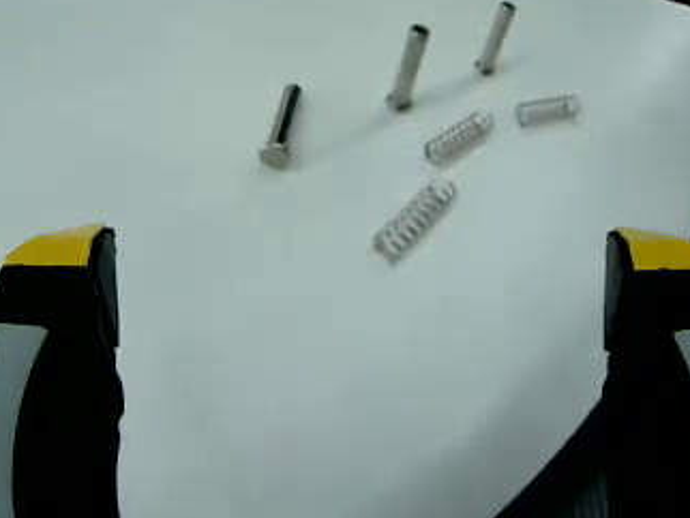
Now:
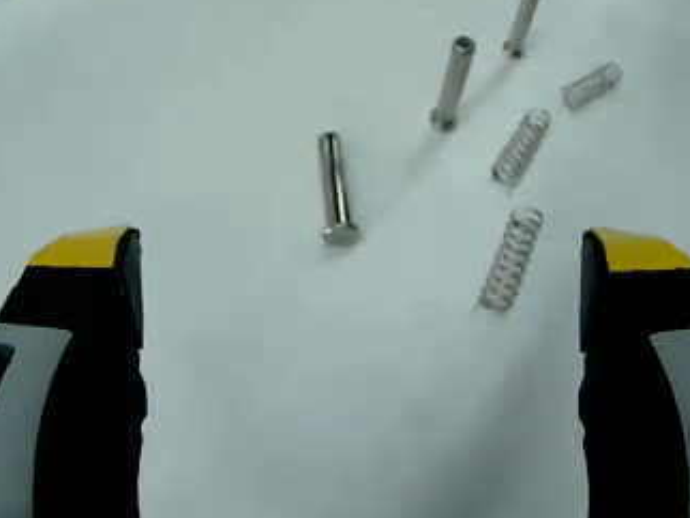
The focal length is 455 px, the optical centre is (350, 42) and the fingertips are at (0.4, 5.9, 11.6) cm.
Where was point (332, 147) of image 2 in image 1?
[293, 96]
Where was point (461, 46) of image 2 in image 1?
[417, 31]
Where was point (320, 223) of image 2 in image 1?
[261, 143]
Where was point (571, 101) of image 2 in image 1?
[522, 117]
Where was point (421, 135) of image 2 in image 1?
[375, 109]
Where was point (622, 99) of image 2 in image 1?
[577, 129]
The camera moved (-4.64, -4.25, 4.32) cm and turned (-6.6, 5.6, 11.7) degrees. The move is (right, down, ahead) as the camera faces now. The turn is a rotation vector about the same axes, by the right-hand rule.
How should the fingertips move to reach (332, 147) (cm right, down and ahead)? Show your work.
Same point in image 1: (293, 96)
Lens distortion: small
With the camera's turn undone = (293, 96) rotated by (6.6, -5.6, -11.7) degrees = (255, 59)
Parallax in y = 59 - 147 = -88 px
Pixels from centre = 59 - 42 = 17 px
Depth = (focal length * move down - pixels from centre * move ahead) / parallax = (455 * (-4.25) - 17 * 4.32) / (-88) = (-1933.75 - 73.44) / (-88) = -2007.19 / (-88) = 22.8 cm
Right of the camera = (x - centre x) * depth / focal length = (332 - 350) * 22.8 / 455 = -0.9 cm
Down from the camera = (y - centre y) * depth / focal length = (147 - 42) * 22.8 / 455 = 5.3 cm
Offset = (right, down, depth) - fingertips = (-0.9, 5.3, 22.8) - (0.4, 5.9, 11.6) = (-1.3, -0.6, 11.2) cm
If I closed now, would that point be between the fingertips? no
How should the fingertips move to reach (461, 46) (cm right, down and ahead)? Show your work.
Same point in image 1: (417, 31)
Lens distortion: small
With the camera's turn undone = (417, 31) rotated by (6.6, -5.6, -11.7) degrees = (364, -30)
Parallax in x = 364 - 461 = -97 px
Pixels from centre = 364 - 350 = 14 px
Depth = (focal length * move right - pixels from centre * move ahead) / parallax = (455 * (-4.64) - 14 * 4.32) / (-97) = (-2111.2 - 60.48) / (-97) = -2171.68 / (-97) = 22.4 cm
Right of the camera = (x - centre x) * depth / focal length = (461 - 350) * 22.4 / 455 = 5.5 cm
Down from the camera = (y - centre y) * depth / focal length = (46 - 42) * 22.4 / 455 = 0.2 cm
Offset = (right, down, depth) - fingertips = (5.5, 0.2, 22.4) - (0.4, 5.9, 11.6) = (5.1, -5.7, 10.8) cm
If I closed now, would that point be between the fingertips? no
